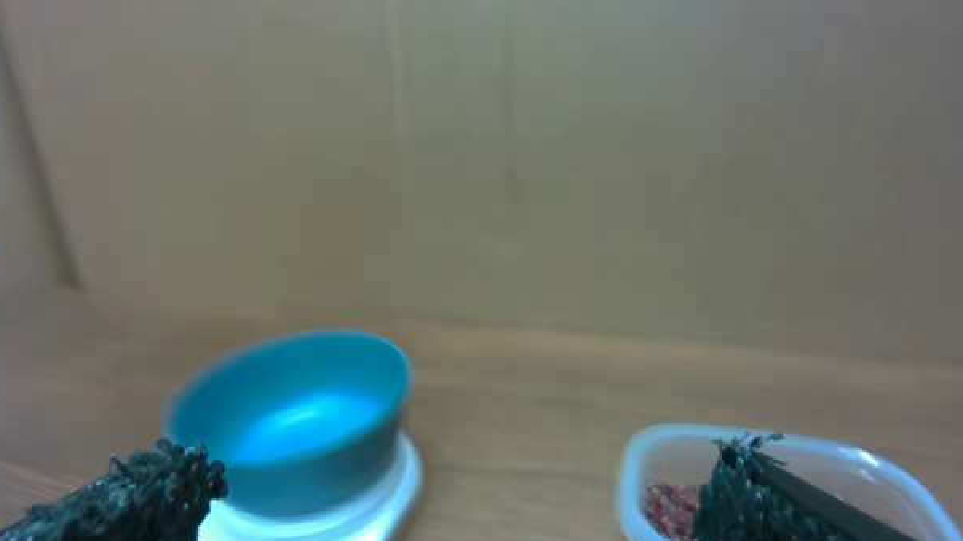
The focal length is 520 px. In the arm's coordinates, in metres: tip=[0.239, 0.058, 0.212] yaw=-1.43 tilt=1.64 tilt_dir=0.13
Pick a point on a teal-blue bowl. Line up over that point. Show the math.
Teal-blue bowl: at (291, 407)
Spot straight below the gripper: below the picture
Error right in the picture ~ -0.154 m
Error up in the picture ~ 0.296 m
Picture right, in the arm's axes = (cos(yaw), sin(yaw)) = (cos(-1.43), sin(-1.43)) = (0.140, -0.990)
Picture up, in the arm's axes = (-sin(yaw), cos(yaw)) = (0.990, 0.140)
Move = error right * picture right + error up * picture up = -0.154 * (0.140, -0.990) + 0.296 * (0.990, 0.140) = (0.271, 0.194) m
New position = tip + move = (0.239, 0.058) + (0.271, 0.194) = (0.510, 0.252) m
Length of the move = sqrt(0.271**2 + 0.194**2) = 0.333 m
Lined up before the move (within 0.02 m)? 0.333 >= 0.02, so no
